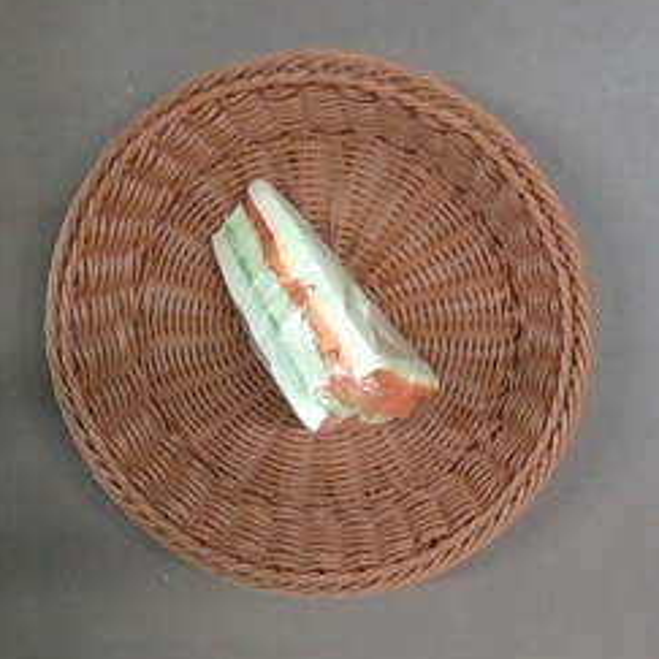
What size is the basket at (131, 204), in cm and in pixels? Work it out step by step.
Actual size ≈ 29.2 cm
Opposite edges: (47, 360), (587, 288)
Size in pixels = √((587 - 47)² + (360 - 288)²) = 545 px
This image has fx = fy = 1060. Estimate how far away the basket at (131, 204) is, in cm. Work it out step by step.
Distance = focal length · actual size / size in pixels = 1060 · 29.2 / 545 = 56.8 cm
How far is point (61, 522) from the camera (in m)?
0.645
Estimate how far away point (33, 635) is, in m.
0.663
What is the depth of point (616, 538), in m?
0.646
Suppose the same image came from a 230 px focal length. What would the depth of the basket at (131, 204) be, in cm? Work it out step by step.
Distance = focal length · actual size / size in pixels = 230 · 29.2 / 545 = 12.3 cm
